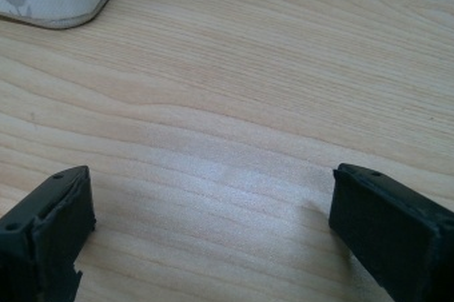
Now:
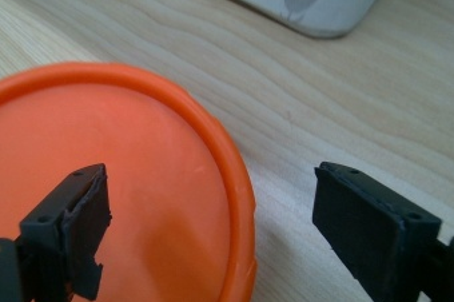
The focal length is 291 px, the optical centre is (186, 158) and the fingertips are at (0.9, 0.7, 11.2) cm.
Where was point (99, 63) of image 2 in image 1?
out of view
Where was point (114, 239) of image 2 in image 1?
out of view
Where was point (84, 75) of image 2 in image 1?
out of view
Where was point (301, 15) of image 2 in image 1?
[27, 7]
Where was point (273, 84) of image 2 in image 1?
[14, 88]
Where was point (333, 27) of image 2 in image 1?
[69, 13]
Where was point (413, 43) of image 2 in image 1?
[161, 12]
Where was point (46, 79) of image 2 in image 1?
out of view
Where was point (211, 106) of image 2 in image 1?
out of view
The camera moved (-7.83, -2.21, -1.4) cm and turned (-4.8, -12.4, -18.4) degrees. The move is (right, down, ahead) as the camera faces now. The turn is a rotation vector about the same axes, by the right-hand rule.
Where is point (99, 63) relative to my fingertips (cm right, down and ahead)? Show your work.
Same point in image 1: out of view, so can't triangulate
Depth by eye ≈ 14.6 cm
Right of the camera = (x − centre x) × depth / focal length = (99 − 186) × 14.6 / 291 = -4.4 cm
Down from the camera = (y − centre y) × depth / focal length = (63 − 158) × 14.6 / 291 = -4.8 cm
From the fingertips = (right, down, depth) − fingertips = (-4.4, -4.8, 14.6) − (0.9, 0.7, 11.2) = (-5.3, -5.5, 3.4) cm
Between the fingers? no
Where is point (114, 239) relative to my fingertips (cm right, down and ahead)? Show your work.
Same point in image 1: out of view, so can't triangulate
Depth by eye ≈ 10.3 cm
Right of the camera = (x − centre x) × depth / focal length = (114 − 186) × 10.3 / 291 = -2.5 cm
Down from the camera = (y − centre y) × depth / focal length = (239 − 158) × 10.3 / 291 = 2.9 cm
From the fingertips = (right, down, depth) − fingertips = (-2.5, 2.9, 10.3) − (0.9, 0.7, 11.2) = (-3.4, 2.2, -0.9) cm
Between the fingers? no
